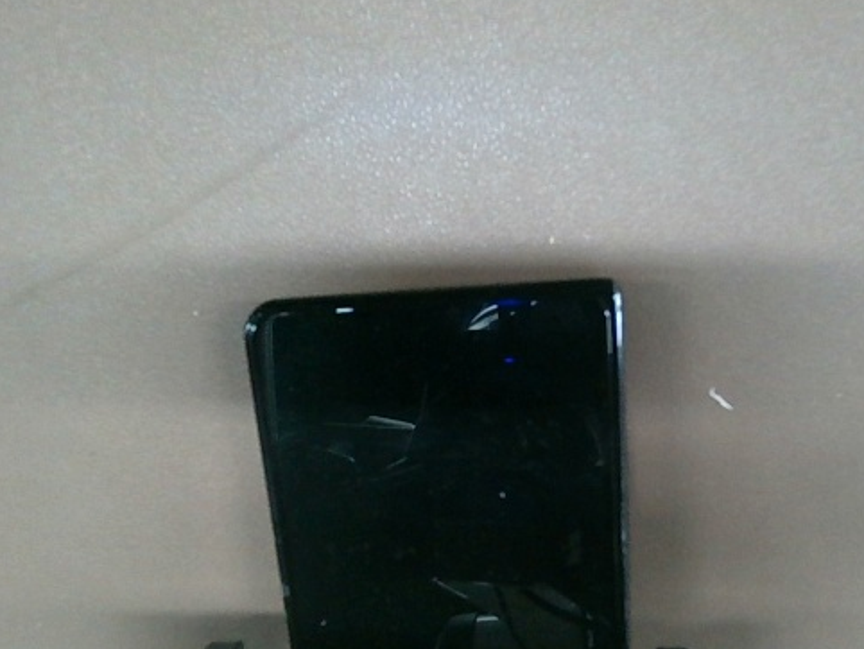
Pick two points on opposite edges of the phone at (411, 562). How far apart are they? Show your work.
Physical size ≈ 6.9 cm
Edges: (279, 566), (623, 558)
Size in pixels = √((623 − 279)² + (566 − 558)²) = 344 px
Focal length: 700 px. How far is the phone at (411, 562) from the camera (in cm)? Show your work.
Distance = focal length × physical size ÷ size in pixels = 700 × 6.9 ÷ 344 = 14.0 cm
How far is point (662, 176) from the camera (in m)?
0.132
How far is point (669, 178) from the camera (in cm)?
13.2
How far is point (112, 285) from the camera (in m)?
0.139
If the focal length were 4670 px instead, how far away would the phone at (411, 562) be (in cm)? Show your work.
Distance = focal length × physical size ÷ size in pixels = 4670 × 6.9 ÷ 344 = 93.7 cm
